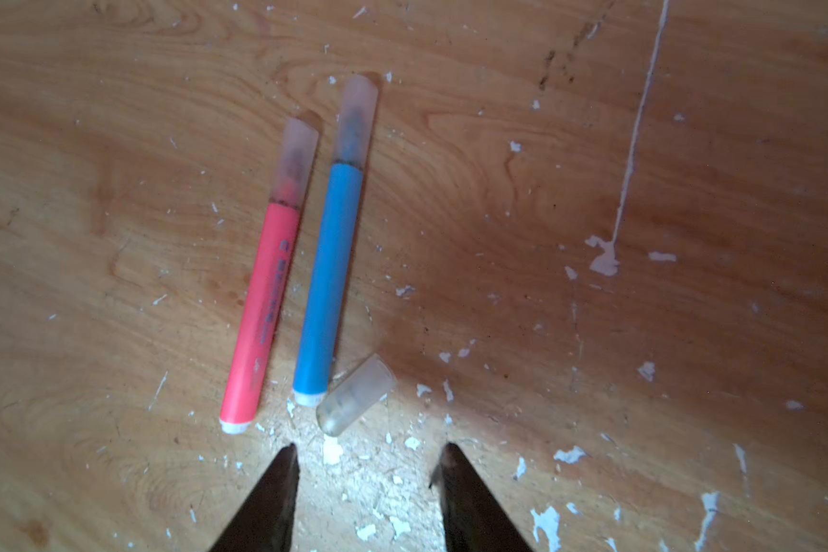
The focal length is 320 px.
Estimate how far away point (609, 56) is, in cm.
13.4
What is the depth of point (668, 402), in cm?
12.8
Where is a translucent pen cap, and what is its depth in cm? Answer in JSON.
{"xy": [359, 98], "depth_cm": 13.9}
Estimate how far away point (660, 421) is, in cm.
12.9
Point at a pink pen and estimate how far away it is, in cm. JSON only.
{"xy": [299, 148], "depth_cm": 14.4}
